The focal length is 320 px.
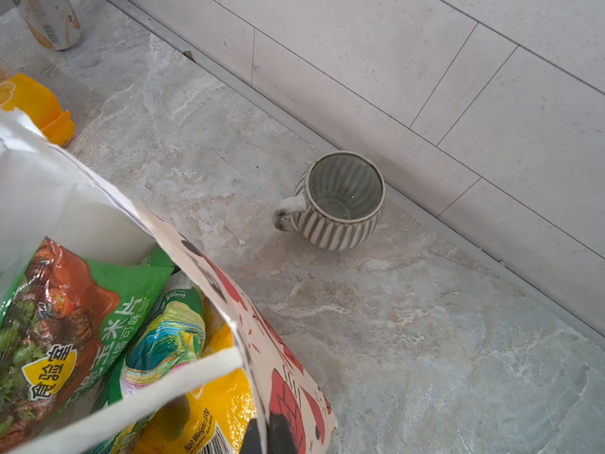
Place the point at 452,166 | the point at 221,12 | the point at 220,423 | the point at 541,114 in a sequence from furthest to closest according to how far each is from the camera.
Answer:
the point at 221,12 > the point at 452,166 > the point at 541,114 > the point at 220,423

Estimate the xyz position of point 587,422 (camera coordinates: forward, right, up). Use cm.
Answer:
(38.1, 31.1, -20.3)

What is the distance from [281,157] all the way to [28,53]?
402 mm

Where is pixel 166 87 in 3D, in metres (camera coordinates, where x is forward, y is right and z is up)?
(0.466, -0.202, 0.188)

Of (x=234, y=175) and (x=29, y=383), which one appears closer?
(x=29, y=383)

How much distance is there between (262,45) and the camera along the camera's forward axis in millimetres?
453

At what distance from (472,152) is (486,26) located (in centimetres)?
12.2

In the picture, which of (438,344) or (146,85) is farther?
(146,85)

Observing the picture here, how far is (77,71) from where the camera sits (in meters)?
0.453

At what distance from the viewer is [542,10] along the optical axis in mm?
277

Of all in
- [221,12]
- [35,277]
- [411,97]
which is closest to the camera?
[35,277]

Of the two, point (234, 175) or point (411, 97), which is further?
point (234, 175)

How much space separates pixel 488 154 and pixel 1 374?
45.7 cm

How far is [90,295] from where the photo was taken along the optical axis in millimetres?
193

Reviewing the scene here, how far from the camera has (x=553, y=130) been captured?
1.073 ft

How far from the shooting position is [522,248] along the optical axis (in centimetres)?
43.5

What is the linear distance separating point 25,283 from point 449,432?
0.406 metres

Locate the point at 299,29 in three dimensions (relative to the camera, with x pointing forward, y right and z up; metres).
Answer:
(0.403, -0.009, 0.218)

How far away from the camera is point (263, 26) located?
1.407ft

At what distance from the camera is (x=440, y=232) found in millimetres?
449

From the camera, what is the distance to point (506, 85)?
12.75 inches

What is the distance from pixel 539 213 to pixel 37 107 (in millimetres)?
574
